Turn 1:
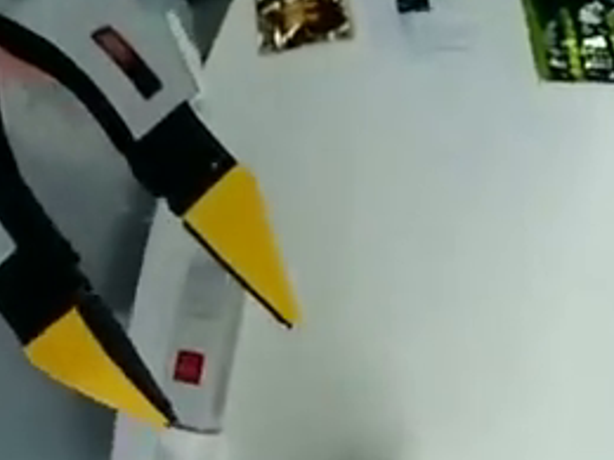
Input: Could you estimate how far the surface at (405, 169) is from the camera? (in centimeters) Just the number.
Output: 27.2
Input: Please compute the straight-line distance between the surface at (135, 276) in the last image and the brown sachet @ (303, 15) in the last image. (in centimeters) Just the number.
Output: 20.3
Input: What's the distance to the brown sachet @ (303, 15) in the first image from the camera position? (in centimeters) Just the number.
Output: 32.6
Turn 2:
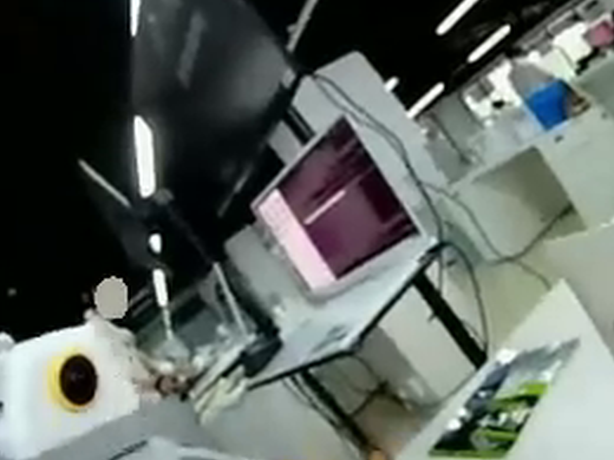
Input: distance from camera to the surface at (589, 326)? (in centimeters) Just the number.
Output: 44.3
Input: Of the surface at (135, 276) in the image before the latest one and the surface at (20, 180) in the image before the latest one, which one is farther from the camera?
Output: surface at (135, 276) in the image before the latest one
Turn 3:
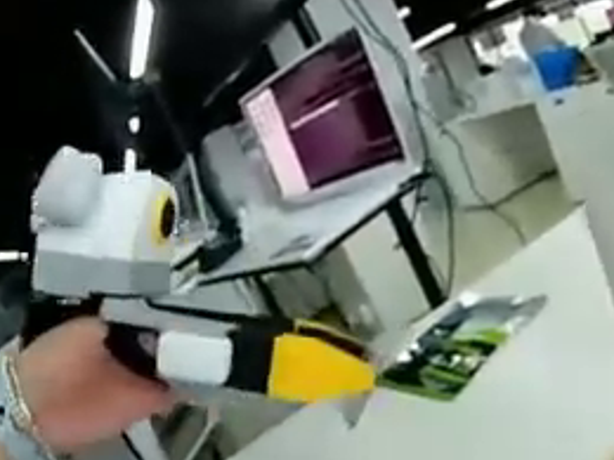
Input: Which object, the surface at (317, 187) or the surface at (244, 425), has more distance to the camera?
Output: surface at (244, 425)
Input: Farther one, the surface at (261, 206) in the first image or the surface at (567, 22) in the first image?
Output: surface at (567, 22) in the first image
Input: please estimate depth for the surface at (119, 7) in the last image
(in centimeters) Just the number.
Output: 297.8
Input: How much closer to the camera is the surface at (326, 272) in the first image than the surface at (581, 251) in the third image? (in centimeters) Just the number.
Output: 24.9
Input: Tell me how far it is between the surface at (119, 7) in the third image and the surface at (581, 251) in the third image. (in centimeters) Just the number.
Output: 332.4
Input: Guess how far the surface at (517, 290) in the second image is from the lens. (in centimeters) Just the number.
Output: 287.3
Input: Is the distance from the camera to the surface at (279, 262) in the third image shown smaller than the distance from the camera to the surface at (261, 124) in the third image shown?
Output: Yes
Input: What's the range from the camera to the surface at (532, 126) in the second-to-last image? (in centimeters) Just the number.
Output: 284.6
